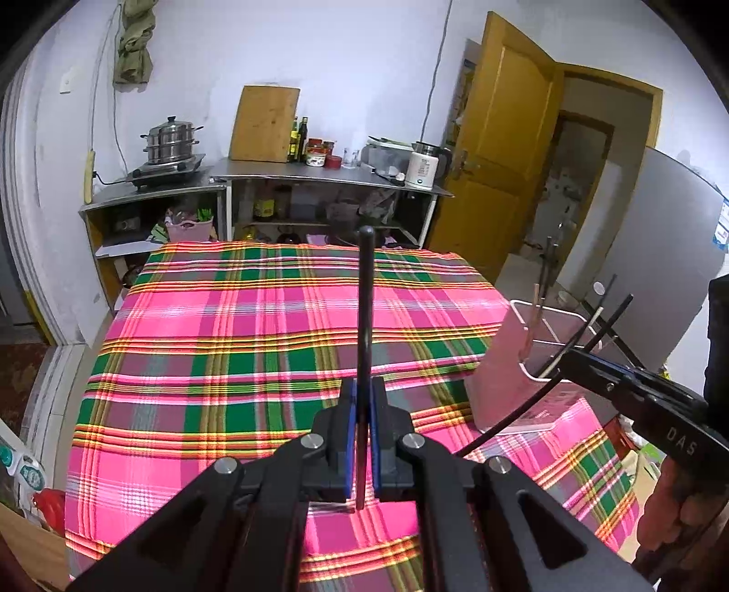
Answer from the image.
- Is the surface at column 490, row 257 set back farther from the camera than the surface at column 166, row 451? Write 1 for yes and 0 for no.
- 1
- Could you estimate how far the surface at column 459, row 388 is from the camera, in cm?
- about 35.6 cm
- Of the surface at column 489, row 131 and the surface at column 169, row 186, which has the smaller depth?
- the surface at column 169, row 186
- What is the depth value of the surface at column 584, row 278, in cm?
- about 218.3 cm
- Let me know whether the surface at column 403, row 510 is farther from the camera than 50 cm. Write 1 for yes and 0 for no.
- 0
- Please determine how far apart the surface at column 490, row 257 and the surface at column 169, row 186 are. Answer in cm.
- about 202.7 cm
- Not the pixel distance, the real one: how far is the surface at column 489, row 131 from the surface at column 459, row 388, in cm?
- about 154.9 cm
